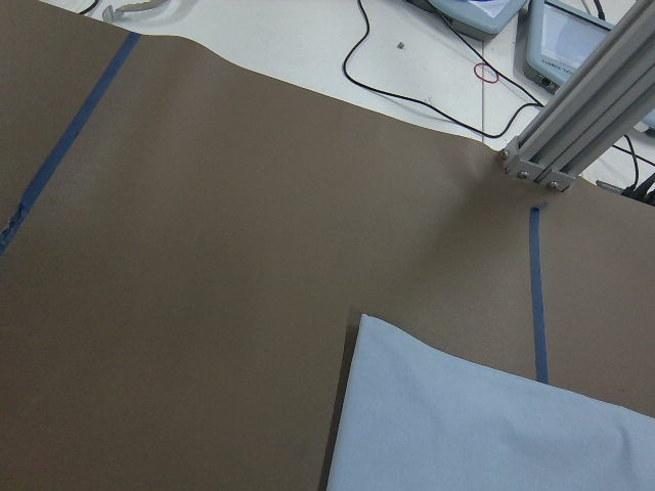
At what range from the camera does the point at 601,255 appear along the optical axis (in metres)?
0.445

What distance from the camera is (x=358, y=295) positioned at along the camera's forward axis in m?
0.359

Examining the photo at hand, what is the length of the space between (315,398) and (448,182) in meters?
0.236

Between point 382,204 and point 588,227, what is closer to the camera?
point 382,204

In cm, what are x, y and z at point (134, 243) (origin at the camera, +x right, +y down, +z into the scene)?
(-13.5, -0.3, 33.3)

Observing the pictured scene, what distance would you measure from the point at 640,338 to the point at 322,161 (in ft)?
1.028

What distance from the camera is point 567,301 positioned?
0.407 metres

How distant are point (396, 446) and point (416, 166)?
244 mm

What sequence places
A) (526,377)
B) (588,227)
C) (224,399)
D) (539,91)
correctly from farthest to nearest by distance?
1. (539,91)
2. (588,227)
3. (526,377)
4. (224,399)

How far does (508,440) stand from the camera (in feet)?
1.094

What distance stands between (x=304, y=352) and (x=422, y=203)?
17.6cm

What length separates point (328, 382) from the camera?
1.054 ft

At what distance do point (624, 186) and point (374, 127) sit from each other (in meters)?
0.421

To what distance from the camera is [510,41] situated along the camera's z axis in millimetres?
773

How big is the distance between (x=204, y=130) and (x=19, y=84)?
0.477ft

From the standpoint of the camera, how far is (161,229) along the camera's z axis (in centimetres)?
34.4

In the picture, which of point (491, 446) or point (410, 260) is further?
point (410, 260)

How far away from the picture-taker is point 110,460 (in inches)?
10.52

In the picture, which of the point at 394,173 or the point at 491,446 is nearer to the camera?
the point at 491,446

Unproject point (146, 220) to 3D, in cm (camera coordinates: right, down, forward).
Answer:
(-13.1, -2.0, 34.4)

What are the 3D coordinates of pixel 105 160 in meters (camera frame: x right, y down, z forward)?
(-0.168, -0.067, 0.360)

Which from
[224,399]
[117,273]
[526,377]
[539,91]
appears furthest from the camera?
[539,91]

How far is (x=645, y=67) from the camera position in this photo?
0.345 m
